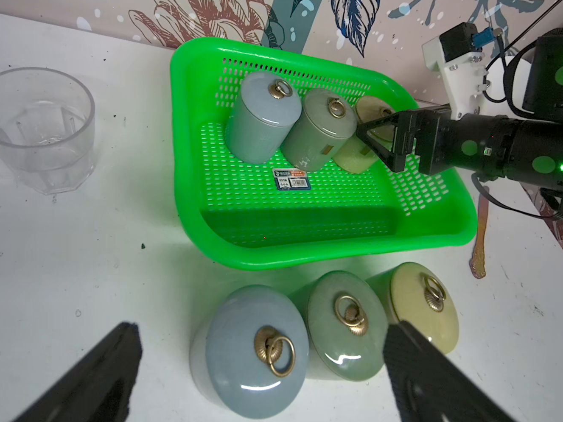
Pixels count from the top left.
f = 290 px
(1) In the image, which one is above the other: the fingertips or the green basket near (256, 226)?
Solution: the green basket near (256, 226)
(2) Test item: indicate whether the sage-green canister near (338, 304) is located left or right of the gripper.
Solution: right
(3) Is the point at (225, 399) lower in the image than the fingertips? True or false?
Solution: true
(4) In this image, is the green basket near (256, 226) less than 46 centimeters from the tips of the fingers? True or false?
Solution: true
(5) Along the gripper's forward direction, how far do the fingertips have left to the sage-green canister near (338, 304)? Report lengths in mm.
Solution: approximately 101 millimeters
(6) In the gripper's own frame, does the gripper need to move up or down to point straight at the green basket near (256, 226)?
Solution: down
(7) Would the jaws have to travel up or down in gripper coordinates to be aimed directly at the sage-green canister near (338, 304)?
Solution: down
